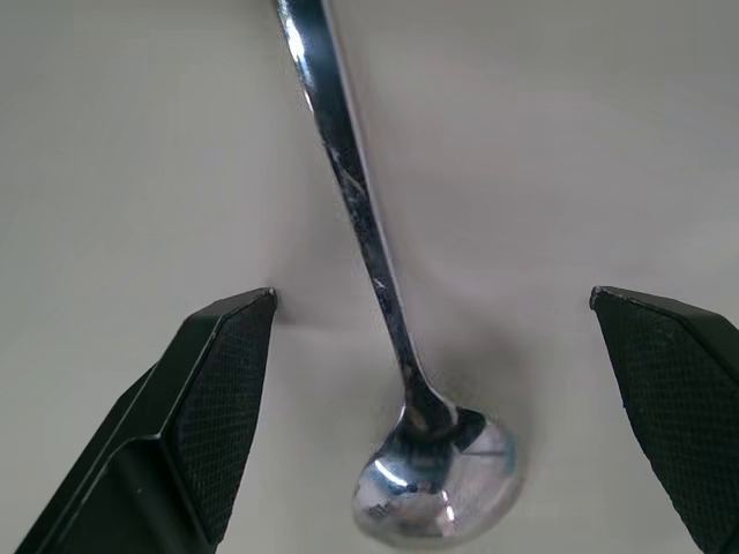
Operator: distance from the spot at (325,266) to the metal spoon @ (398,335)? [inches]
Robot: The estimated distance from the metal spoon @ (398,335) to the spot at (325,266) is 0.9 in.
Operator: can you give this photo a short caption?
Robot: shiny spoon on a pale surface
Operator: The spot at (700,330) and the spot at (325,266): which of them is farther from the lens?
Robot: When the spot at (700,330) and the spot at (325,266) are compared by camera distance, the farther is the spot at (325,266).
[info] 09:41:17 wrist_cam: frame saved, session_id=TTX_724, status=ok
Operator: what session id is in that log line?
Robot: TTX_724
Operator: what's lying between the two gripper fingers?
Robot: a shiny metal spoon is lying between them.
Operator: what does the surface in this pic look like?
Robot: it's a plain, smooth, pale grey or off-white surface.
